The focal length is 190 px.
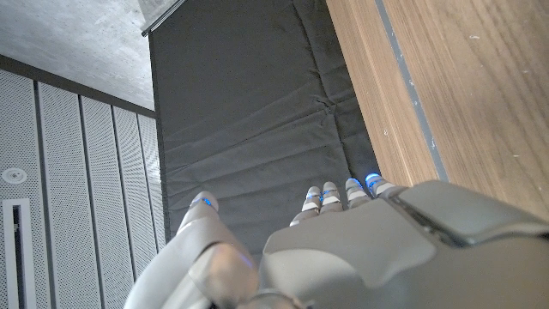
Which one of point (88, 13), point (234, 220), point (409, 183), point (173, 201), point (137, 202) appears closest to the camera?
point (409, 183)

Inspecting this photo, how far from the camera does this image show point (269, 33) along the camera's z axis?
72.3 cm

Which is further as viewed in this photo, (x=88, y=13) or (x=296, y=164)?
(x=88, y=13)

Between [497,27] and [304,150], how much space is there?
525mm

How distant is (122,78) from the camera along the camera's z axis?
1.360 meters

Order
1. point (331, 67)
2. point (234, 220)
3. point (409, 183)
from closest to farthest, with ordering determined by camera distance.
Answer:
point (409, 183)
point (331, 67)
point (234, 220)

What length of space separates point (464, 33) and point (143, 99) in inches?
79.44

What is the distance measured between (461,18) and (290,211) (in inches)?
22.42

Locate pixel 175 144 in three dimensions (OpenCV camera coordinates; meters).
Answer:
(-0.451, -0.080, 0.856)

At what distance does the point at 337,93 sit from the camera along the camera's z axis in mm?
606

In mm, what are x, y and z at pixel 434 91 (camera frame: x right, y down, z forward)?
(163, -68, 195)

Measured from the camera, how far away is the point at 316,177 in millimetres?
621

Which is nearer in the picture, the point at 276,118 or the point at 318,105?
the point at 318,105

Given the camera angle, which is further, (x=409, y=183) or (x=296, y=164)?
(x=296, y=164)

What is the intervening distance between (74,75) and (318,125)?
1606mm

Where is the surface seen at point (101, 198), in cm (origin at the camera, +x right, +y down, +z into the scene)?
(-115.0, 21.1, 125.7)

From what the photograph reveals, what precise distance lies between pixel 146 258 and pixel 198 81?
1292 millimetres

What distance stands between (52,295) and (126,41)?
1291 mm

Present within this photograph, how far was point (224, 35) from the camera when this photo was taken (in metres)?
0.821

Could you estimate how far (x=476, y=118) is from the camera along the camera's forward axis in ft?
0.505

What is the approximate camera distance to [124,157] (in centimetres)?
146.9

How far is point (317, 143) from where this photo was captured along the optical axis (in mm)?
625

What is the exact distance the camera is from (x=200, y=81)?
847 mm
